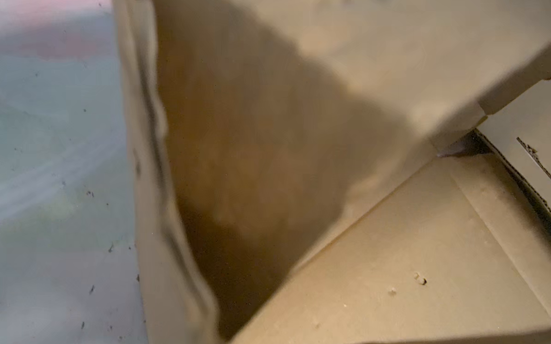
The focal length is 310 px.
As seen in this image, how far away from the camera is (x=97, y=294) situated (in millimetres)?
154

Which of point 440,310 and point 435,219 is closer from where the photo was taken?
point 440,310

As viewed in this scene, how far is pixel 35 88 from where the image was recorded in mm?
179

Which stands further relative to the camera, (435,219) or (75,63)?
(435,219)

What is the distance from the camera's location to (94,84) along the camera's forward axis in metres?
0.198

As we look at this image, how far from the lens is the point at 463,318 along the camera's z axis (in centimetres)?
25.6

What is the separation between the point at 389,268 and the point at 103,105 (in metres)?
0.223

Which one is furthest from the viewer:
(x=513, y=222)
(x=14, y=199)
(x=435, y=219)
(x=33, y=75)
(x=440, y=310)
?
(x=513, y=222)

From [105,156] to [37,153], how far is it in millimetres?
39

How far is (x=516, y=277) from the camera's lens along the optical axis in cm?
30.0

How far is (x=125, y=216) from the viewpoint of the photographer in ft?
0.577

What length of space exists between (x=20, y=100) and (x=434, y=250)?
310mm

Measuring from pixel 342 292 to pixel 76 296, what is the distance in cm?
16.1

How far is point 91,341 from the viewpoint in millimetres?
145

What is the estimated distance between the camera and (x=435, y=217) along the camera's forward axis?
10.86 inches

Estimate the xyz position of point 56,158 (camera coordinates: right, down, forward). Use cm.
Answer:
(-13.5, -0.8, 17.0)

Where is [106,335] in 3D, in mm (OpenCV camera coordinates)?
(-91, 83, 149)

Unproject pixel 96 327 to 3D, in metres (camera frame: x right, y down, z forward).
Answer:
(-0.097, 0.079, 0.148)

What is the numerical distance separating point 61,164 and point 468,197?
32.2 cm

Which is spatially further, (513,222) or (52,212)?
(513,222)

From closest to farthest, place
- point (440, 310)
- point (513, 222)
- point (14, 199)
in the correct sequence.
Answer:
1. point (14, 199)
2. point (440, 310)
3. point (513, 222)

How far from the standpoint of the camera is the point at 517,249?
31.3 centimetres

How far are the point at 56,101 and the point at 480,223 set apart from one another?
34.5 centimetres
